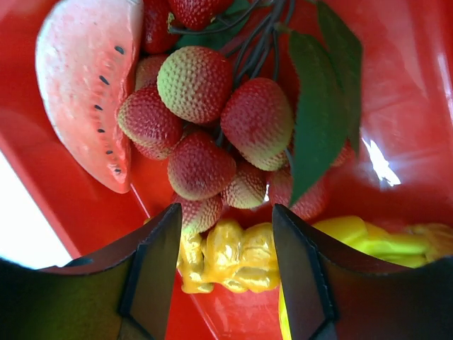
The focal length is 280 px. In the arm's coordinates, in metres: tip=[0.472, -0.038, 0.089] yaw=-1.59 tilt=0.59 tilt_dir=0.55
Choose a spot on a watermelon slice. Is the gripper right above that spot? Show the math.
Watermelon slice: pixel (88, 38)
Going straight down, the gripper lands at: (247, 181)
Offset right in the image ≈ -0.082 m
Offset up in the image ≈ 0.087 m
Image right, in the arm's axes = (cos(yaw), sin(yaw)) = (cos(-1.59), sin(-1.59)) = (-0.019, -1.000)
Image up, in the arm's axes = (-sin(yaw), cos(yaw)) = (1.000, -0.019)
Move = offset right · image right + offset up · image up = -0.082 · (-0.019, -1.000) + 0.087 · (1.000, -0.019) = (0.089, 0.080) m
New position = tip + move = (0.472, -0.038) + (0.089, 0.080) = (0.561, 0.042) m
Distance to move = √(0.089² + 0.080²) = 0.120 m
Lined up (within 0.02 m)? 0.120 ≥ 0.02, so no
